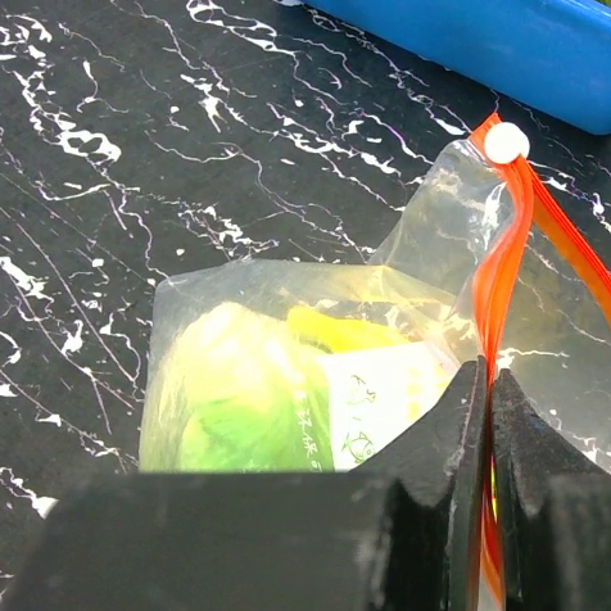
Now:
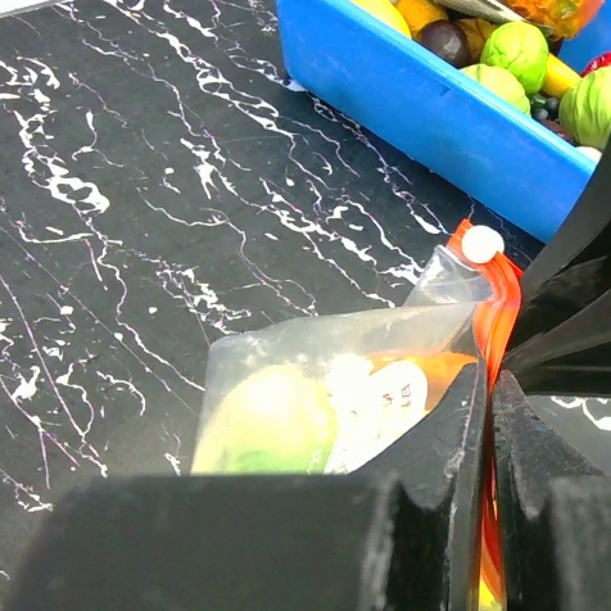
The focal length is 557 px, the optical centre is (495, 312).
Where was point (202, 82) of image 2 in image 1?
[192, 12]
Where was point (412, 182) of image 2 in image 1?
[428, 84]
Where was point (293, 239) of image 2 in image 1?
[310, 161]
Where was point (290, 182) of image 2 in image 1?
[299, 103]
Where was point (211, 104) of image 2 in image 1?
[206, 34]
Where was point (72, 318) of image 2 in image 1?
[104, 270]
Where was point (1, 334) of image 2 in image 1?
[41, 293]
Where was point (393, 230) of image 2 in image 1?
[414, 137]
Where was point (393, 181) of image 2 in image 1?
[407, 86]
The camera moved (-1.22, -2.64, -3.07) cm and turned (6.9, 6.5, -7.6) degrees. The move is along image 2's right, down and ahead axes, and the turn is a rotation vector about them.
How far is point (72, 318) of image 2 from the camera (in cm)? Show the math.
Same point in image 1: (104, 270)
Lens distortion: too large to triangulate
Estimated depth ~ 35.6 cm
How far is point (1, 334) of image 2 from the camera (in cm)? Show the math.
Same point in image 1: (41, 293)
Lens distortion: too large to triangulate
Estimated depth ~ 33.7 cm
